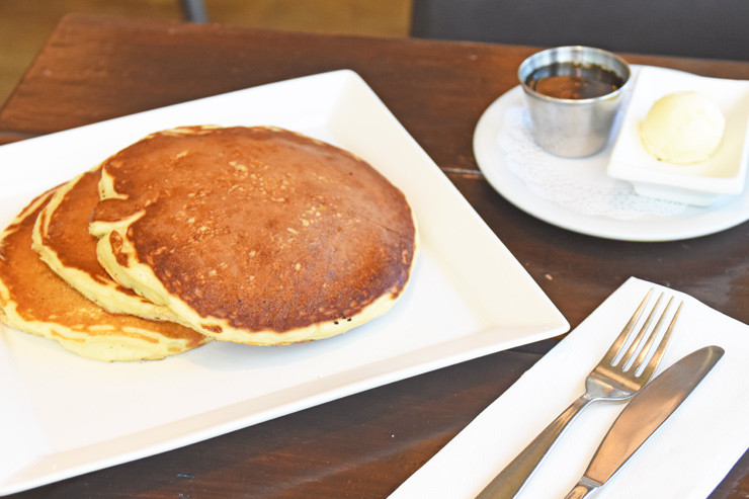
The breadth of the butter scoop is about 1.8 inches.
The depth of the butter scoop is 21.8 inches.
Between the syrup in metal cup located at <573, 97> and the buttermilk pancake located at <254, 233>, the more distant from the lens is the syrup in metal cup.
To fit around the syrup in metal cup located at <573, 97>, the fingers should spread 2.5 inches.
Physically, the buttermilk pancake located at <254, 233> is about 5.9 inches in length.
